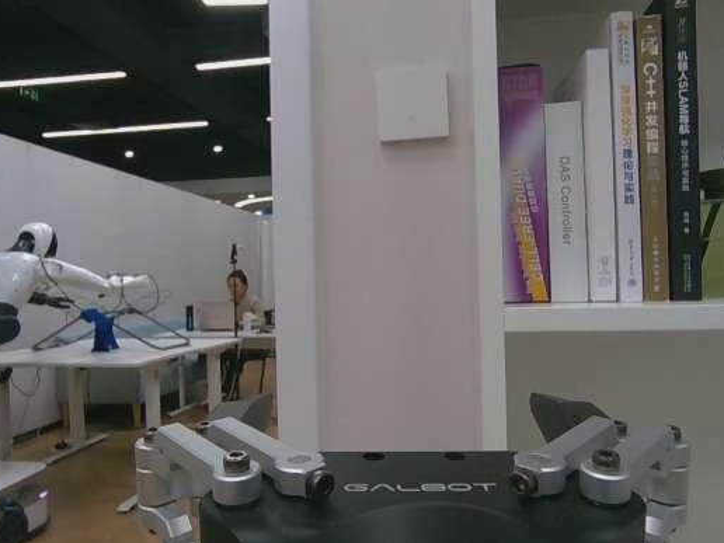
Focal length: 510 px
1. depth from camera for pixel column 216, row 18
about 536.0 cm
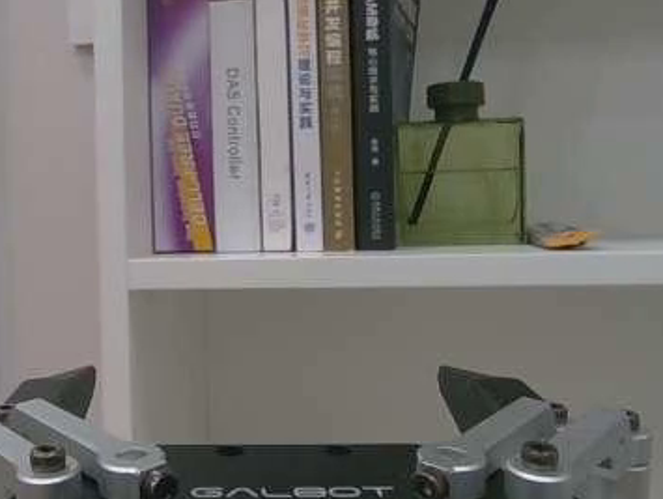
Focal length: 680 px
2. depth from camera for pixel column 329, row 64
about 46.4 cm
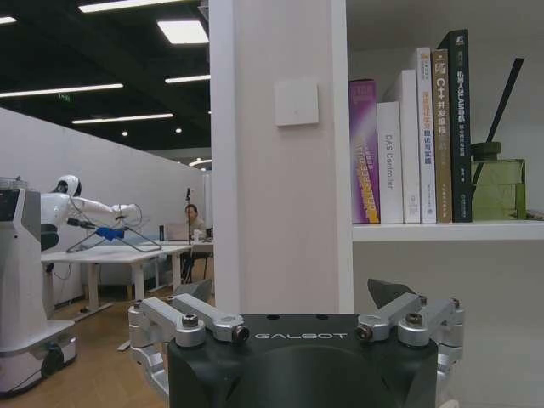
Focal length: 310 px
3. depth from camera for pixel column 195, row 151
about 592.7 cm
